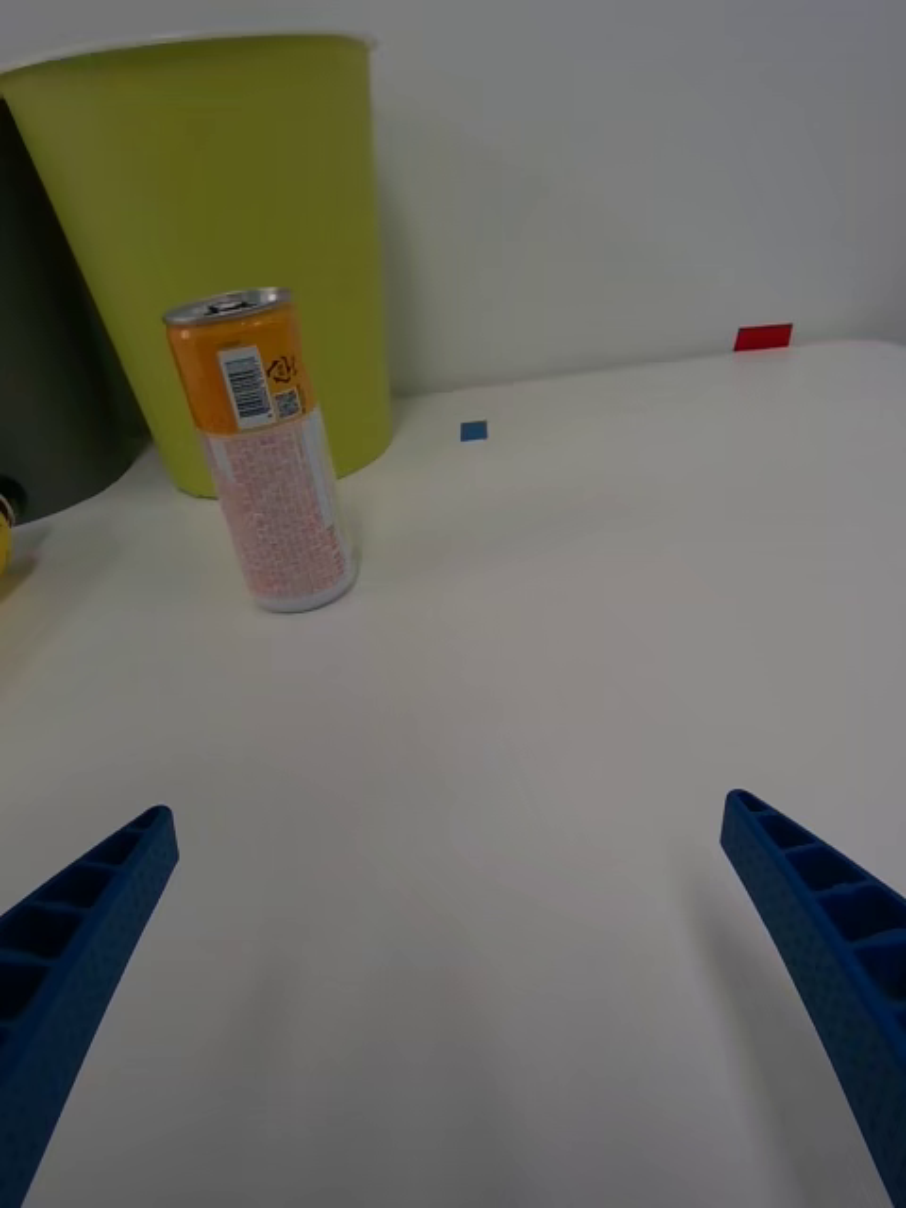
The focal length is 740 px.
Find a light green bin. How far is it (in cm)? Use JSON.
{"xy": [227, 206], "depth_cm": 36.8}
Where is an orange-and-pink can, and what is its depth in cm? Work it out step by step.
Pixel: (261, 450)
Edge pixels: (209, 468), (326, 435)
Span in the image = √((326 - 209)² + (468 - 435)²) = 122 px
Physical span ≈ 5.0 cm
Depth = focal length · physical span / span in the image = 740 · 5.0 / 122 = 30.3 cm
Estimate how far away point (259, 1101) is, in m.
0.17
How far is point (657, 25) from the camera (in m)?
0.48
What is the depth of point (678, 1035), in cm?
16.7
